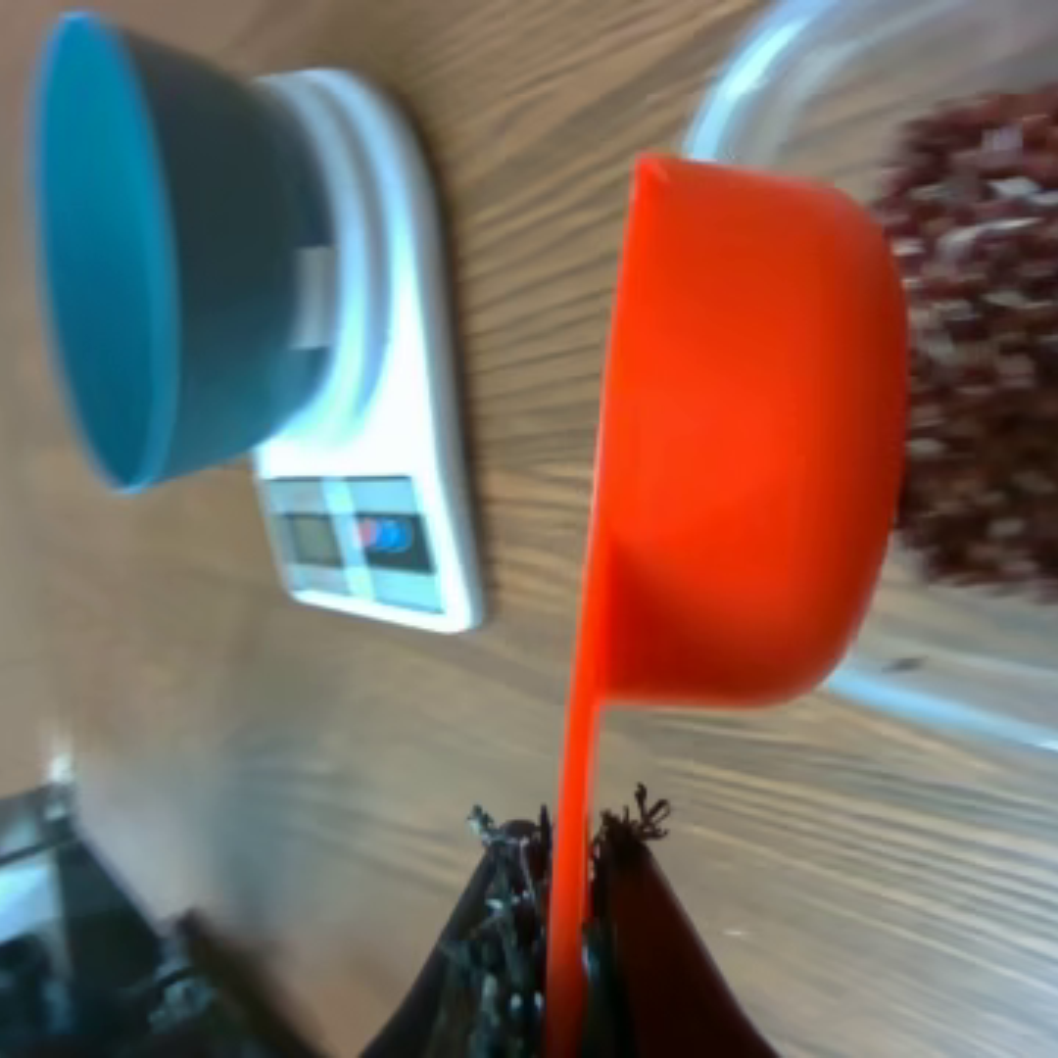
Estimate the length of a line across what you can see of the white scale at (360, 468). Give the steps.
True span ≈ 21.3 cm
Edge pixels: (315, 72), (377, 619)
Apparent span = √((377 − 315)² + (619 − 72)²) = 551 px
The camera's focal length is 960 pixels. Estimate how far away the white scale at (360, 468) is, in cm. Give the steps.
Depth = focal length × true span / apparent span = 960 × 21.3 / 551 = 37.1 cm
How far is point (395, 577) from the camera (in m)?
0.383
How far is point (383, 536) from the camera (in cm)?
38.0
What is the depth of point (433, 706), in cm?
41.0
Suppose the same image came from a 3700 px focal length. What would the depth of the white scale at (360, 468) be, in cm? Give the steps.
Depth = focal length × true span / apparent span = 3700 × 21.3 / 551 = 143.0 cm
